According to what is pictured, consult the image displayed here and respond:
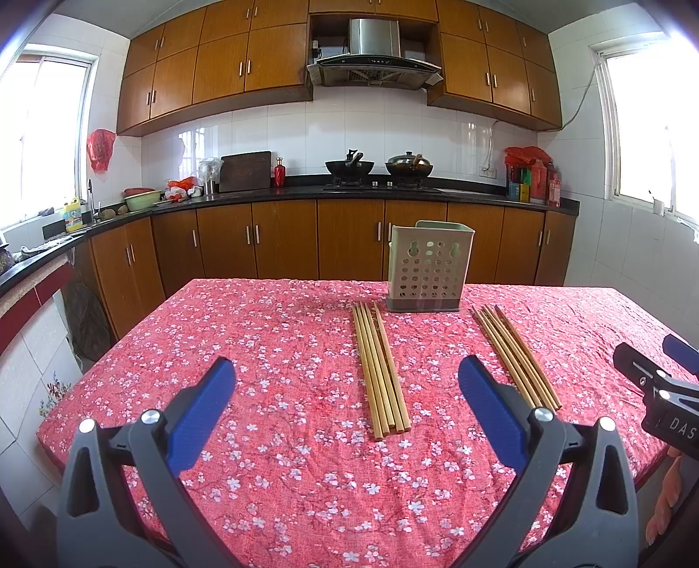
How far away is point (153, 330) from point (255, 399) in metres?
0.24

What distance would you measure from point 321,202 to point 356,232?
0.26 metres

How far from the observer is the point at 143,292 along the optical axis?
1350 mm

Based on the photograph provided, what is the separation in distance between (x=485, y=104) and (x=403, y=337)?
1.91 metres

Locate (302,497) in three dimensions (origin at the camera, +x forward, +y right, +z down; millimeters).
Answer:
(155, -35, 162)

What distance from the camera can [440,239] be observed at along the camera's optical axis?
38.6cm

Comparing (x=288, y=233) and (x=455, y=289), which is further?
(x=288, y=233)

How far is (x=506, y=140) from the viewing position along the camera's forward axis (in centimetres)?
175.6

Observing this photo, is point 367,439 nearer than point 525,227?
Yes

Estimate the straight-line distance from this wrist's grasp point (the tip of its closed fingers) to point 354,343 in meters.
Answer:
0.23

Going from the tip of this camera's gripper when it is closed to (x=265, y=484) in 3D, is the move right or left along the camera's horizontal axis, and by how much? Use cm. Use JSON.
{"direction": "left", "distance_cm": 6.5}

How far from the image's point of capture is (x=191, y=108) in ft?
4.40

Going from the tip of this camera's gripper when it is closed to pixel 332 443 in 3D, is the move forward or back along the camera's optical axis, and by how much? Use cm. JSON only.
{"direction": "forward", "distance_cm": 7.7}

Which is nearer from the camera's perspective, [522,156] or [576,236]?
[576,236]

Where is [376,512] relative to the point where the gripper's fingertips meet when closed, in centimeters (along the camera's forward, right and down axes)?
(1.5, 2.1, 13.3)

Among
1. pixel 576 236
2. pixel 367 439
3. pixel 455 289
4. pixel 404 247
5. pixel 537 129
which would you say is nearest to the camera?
pixel 367 439

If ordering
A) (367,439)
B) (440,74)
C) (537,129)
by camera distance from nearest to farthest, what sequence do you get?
(367,439) → (440,74) → (537,129)

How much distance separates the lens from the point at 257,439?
0.20 meters

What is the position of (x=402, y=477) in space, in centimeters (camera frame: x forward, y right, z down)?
(17.4, 4.4, 15.6)

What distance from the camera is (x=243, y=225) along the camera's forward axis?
4.738ft

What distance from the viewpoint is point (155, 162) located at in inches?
68.41

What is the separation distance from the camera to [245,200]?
1.39m

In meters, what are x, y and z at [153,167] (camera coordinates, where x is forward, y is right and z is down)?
(1.756, -1.740, -1.045)

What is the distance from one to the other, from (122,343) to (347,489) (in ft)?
1.28

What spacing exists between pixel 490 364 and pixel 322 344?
0.741 feet

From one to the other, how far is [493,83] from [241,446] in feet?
7.23

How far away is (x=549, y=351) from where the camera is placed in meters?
0.31
